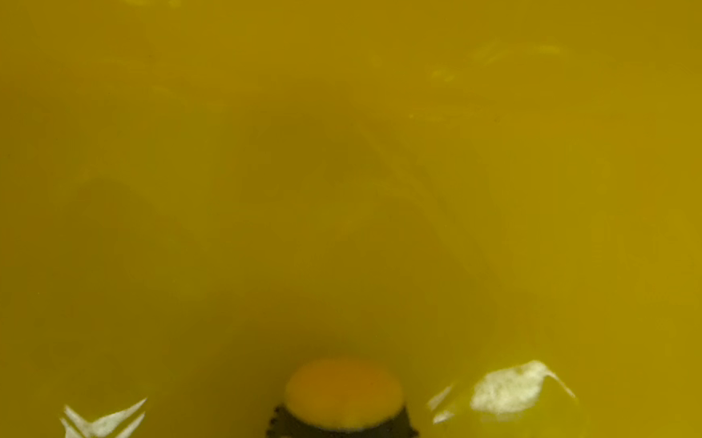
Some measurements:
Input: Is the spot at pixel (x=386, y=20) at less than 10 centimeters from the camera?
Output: yes
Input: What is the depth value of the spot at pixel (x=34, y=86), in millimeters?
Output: About 79 millimeters.
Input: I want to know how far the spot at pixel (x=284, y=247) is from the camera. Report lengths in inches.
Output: Looks like 3.5 inches.
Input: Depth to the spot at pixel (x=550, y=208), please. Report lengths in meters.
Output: I'd estimate 0.094 meters.
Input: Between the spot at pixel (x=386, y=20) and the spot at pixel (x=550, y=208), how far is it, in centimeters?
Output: Best guess: 4.1 centimeters.
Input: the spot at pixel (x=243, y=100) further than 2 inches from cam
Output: yes
